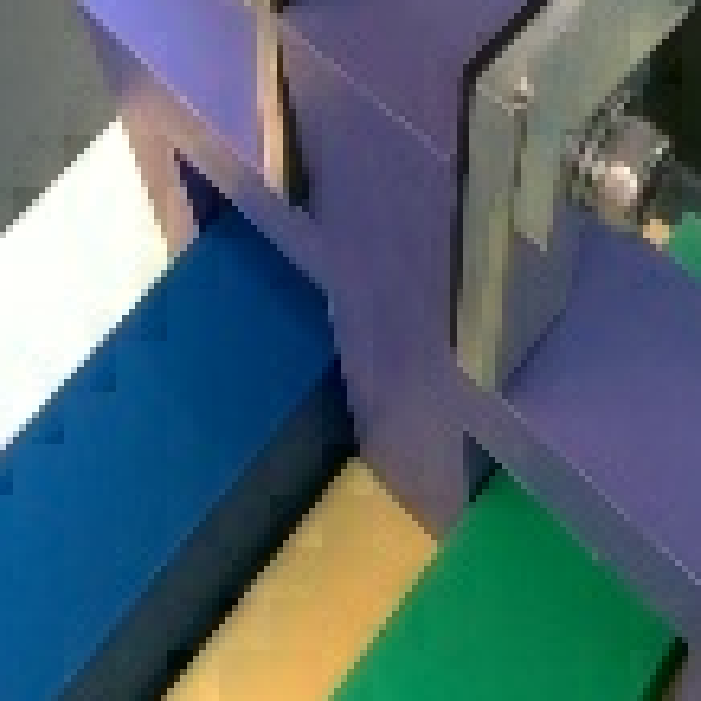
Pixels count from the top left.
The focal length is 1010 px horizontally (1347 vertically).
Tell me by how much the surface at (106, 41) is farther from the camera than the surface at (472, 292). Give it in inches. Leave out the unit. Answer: 2.2
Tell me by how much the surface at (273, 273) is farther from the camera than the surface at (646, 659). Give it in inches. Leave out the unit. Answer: 1.6
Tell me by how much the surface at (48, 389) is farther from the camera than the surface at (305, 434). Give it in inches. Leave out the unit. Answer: 1.2
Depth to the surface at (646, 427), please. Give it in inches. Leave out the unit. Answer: 5.6
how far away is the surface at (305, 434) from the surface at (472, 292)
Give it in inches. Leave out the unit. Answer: 2.7
